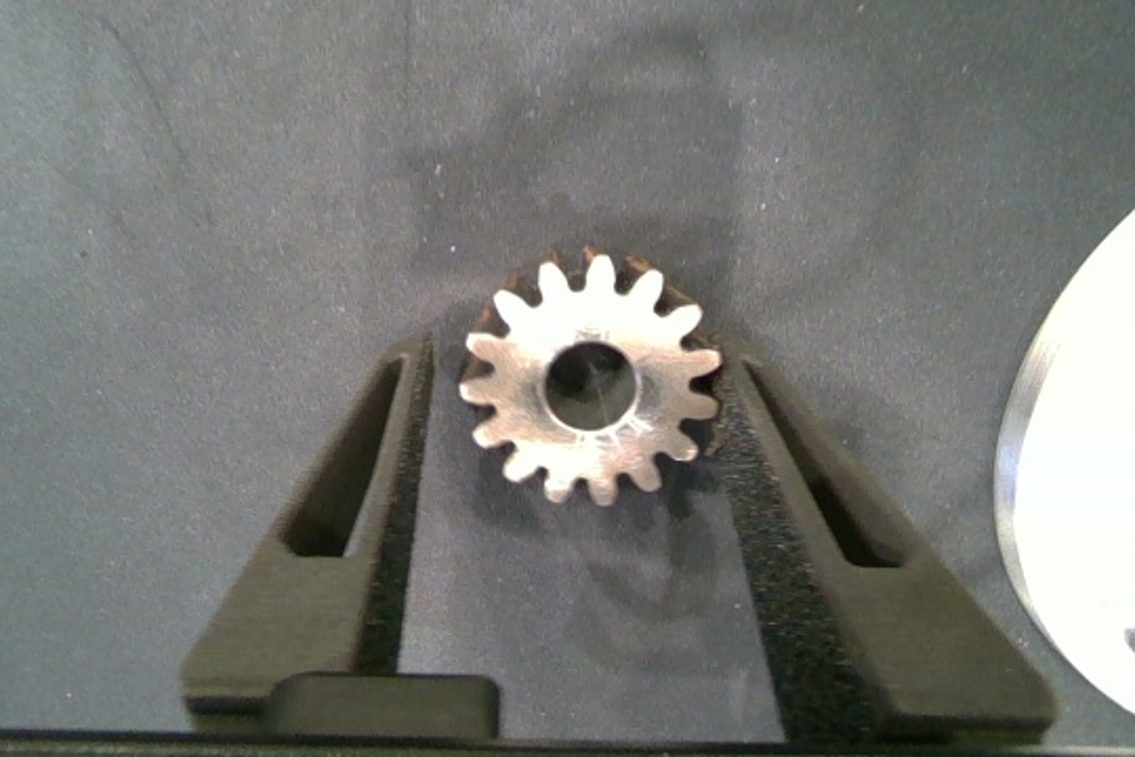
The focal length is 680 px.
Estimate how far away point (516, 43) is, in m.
0.123
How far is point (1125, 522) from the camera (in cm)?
13.5
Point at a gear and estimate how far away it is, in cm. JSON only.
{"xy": [585, 387], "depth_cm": 12.9}
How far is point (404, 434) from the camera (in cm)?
9.7
